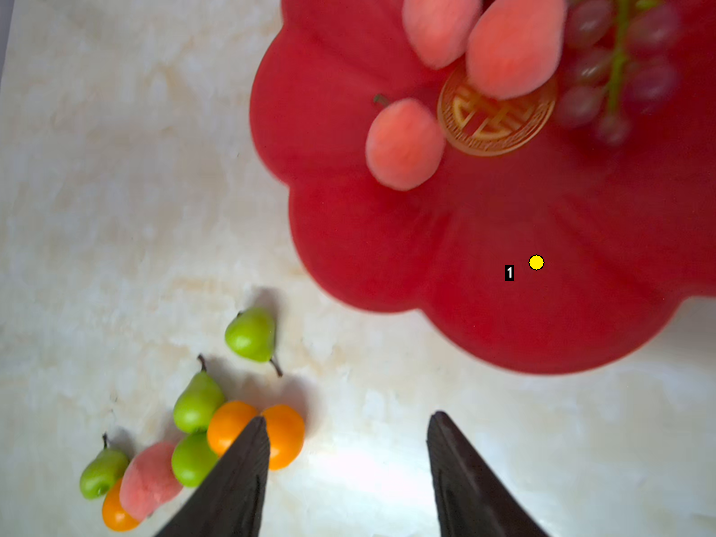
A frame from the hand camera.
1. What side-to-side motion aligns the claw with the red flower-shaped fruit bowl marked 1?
About 0.090 meters to the right, I think.
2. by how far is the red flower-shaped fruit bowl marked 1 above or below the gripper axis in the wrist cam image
Looks like 0.022 meters up.
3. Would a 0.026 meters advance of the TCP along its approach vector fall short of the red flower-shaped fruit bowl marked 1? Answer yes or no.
yes
